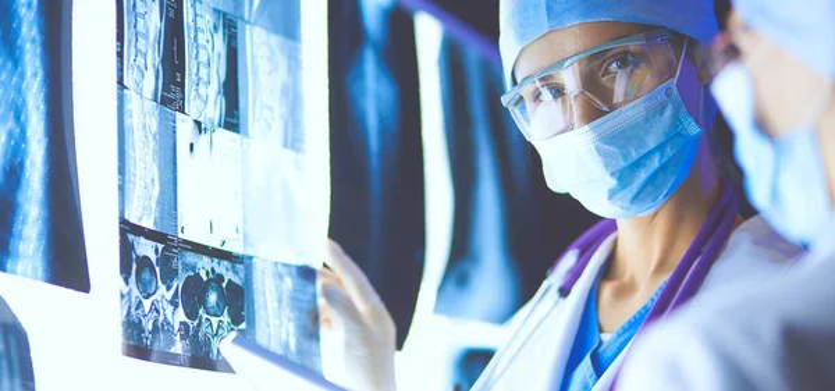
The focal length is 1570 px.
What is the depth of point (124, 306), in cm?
107.0
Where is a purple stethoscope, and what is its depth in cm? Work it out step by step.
Position in the image: (685, 267)
Opposite edges: (560, 285), (729, 237)
Span in pixels = sqrt((729 - 560)**2 + (285 - 237)**2) = 176 px
Actual span ~ 13.9 cm
Depth = focal length * actual span / span in pixels = 1570 * 13.9 / 176 = 124.0 cm
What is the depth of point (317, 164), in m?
1.38
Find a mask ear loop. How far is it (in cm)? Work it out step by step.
Position in the image: (700, 88)
Opposite edges: (685, 36), (703, 124)
Span in pixels = sqrt((703 - 685)**2 + (124 - 36)**2) = 90 px
Actual span ~ 7.2 cm
Depth = focal length * actual span / span in pixels = 1570 * 7.2 / 90 = 125.6 cm
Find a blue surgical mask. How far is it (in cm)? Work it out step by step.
Position in the image: (625, 156)
Opposite edges: (549, 187), (697, 125)
Span in pixels = sqrt((697 - 549)**2 + (187 - 125)**2) = 160 px
Actual span ~ 12.9 cm
Depth = focal length * actual span / span in pixels = 1570 * 12.9 / 160 = 126.6 cm
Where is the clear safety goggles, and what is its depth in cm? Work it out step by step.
Position in the image: (592, 84)
Opposite edges: (514, 118), (682, 41)
Span in pixels = sqrt((682 - 514)**2 + (118 - 41)**2) = 185 px
Actual span ~ 14.9 cm
Depth = focal length * actual span / span in pixels = 1570 * 14.9 / 185 = 126.4 cm
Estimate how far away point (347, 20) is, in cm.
140.9
